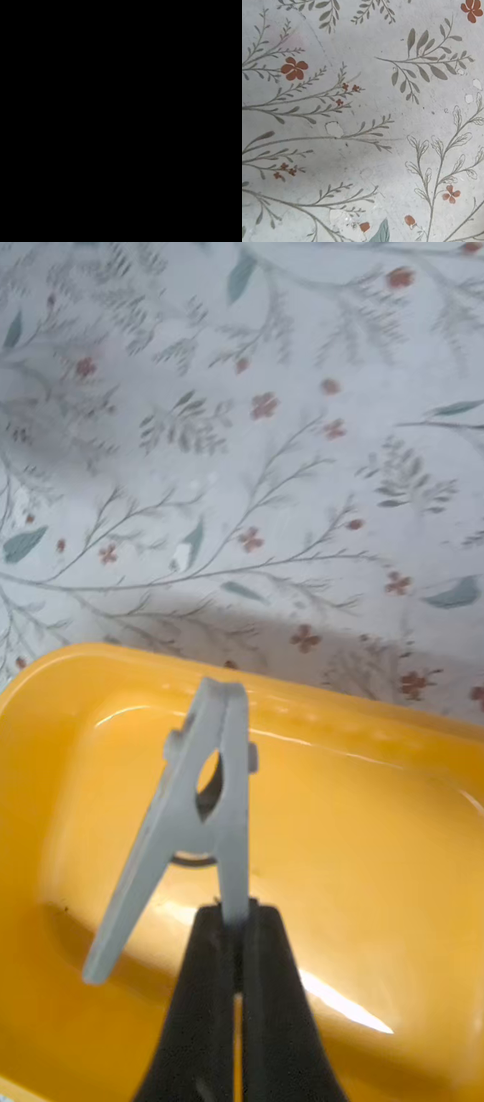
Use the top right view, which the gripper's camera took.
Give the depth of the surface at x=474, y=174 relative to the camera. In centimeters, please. 18.9 centimeters
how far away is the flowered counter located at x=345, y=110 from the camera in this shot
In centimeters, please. 19.4 centimeters
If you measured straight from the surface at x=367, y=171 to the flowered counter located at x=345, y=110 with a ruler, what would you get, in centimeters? 4.1 centimeters
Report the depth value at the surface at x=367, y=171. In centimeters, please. 19.0 centimeters
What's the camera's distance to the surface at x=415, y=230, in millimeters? 186 millimeters
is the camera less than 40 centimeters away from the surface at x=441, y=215 yes
